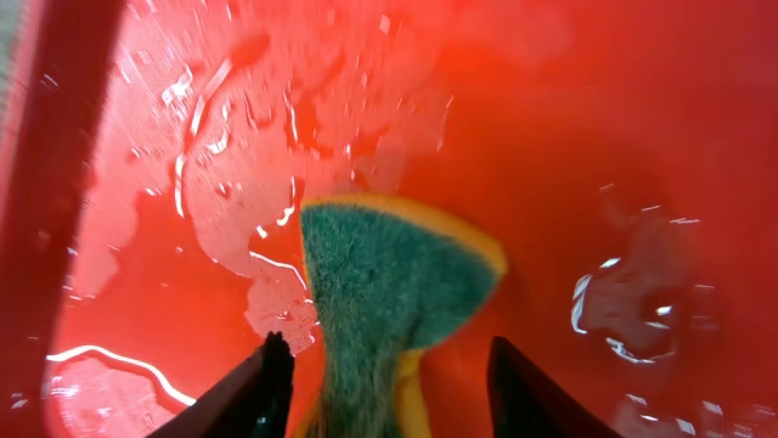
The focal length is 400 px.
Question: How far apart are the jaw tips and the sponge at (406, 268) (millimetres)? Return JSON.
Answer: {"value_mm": 24}

